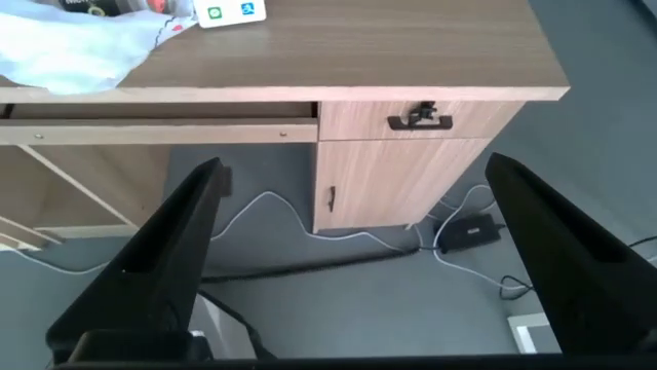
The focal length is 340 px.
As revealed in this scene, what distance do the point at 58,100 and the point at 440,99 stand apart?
20.40 inches

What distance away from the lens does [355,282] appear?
106.4cm

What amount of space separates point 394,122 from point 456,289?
779 millimetres

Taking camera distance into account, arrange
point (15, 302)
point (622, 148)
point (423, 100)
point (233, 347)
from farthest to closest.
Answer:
point (622, 148) > point (15, 302) > point (233, 347) > point (423, 100)

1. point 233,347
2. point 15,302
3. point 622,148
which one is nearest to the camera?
point 233,347

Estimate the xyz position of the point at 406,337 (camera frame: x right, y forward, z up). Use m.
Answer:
(0.236, 0.998, -0.468)

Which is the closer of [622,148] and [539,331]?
[539,331]

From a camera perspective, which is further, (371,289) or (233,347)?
(371,289)

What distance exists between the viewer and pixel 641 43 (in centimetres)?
172.6

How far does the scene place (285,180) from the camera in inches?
45.83

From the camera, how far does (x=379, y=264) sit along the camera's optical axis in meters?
1.095

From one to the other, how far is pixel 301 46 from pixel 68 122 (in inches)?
14.91

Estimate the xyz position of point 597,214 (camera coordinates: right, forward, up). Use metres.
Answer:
(1.014, 1.238, -0.121)

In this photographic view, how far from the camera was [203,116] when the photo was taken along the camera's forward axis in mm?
533

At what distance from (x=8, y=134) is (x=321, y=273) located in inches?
32.08

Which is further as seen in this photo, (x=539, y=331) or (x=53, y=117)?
(x=539, y=331)

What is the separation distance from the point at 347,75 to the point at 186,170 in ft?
2.840

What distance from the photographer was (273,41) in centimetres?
47.6

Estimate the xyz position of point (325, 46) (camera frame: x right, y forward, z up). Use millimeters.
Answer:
(-3, 478, 194)

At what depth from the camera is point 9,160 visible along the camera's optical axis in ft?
2.715

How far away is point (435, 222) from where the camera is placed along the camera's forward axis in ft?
3.882

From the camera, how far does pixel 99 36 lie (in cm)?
37.4

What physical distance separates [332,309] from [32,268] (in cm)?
90.1
